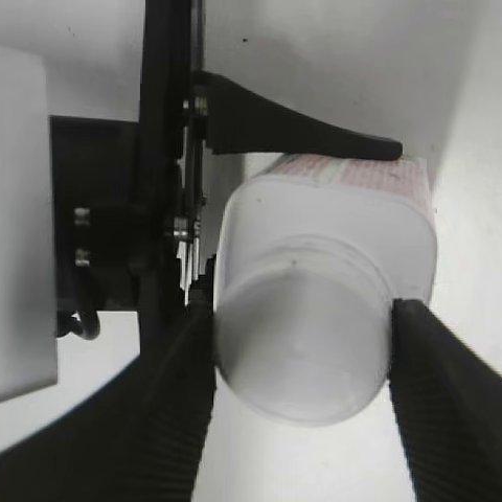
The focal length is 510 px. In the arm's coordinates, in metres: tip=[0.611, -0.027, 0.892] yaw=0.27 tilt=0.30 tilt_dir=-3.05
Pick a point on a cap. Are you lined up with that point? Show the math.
Cap: pixel (302, 350)
Going straight down, the gripper lands at: (305, 339)
Error right in the picture ≈ 0.004 m
Error up in the picture ≈ 0.006 m, ignoring height (the point only appears below the landing spot because of the viewpoint)
Picture right, in the arm's axes = (cos(yaw), sin(yaw)) = (cos(0.27), sin(0.27)) = (0.964, 0.267)
Picture up, in the arm's axes = (-sin(yaw), cos(yaw)) = (-0.267, 0.964)
Move = error right · picture right + error up · picture up = 0.004 · (0.964, 0.267) + 0.006 · (-0.267, 0.964) = (0.002, 0.007) m
New position = tip + move = (0.611, -0.027) + (0.002, 0.007) = (0.613, -0.020) m
Length of the move = √(0.002² + 0.007²) = 0.007 m
Lined up (within 0.02 m)? 0.007 < 0.02, so yes
